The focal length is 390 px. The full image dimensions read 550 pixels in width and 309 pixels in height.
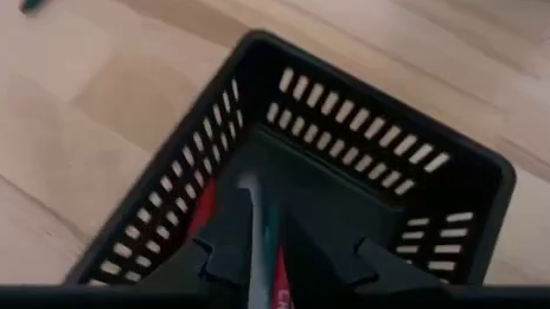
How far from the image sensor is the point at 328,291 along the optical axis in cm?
7.2

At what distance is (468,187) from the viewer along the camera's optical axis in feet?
0.515

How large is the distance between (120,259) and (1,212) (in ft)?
0.264

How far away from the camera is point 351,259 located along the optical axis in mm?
69

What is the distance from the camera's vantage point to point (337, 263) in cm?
6.8

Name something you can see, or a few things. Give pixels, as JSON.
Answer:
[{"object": "black mesh bin", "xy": [330, 160]}, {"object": "thin grey stick", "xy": [254, 233]}]

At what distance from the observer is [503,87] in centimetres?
23.0

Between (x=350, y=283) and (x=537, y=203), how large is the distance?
18.8 cm

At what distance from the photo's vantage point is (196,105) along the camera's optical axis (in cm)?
13.8

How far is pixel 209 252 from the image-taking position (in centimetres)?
6.8

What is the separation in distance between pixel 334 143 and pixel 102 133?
4.48 inches

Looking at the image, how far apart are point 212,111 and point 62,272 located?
99 mm

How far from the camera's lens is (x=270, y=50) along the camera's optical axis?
15.2 cm

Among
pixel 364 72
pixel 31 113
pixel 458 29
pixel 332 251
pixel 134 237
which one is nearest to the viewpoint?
pixel 332 251

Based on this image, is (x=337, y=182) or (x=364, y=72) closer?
(x=337, y=182)

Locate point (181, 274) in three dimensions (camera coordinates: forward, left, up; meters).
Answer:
(0.060, 0.015, -0.019)

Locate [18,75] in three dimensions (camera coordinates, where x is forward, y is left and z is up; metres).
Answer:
(0.188, 0.136, 0.042)

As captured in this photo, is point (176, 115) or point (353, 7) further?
point (353, 7)
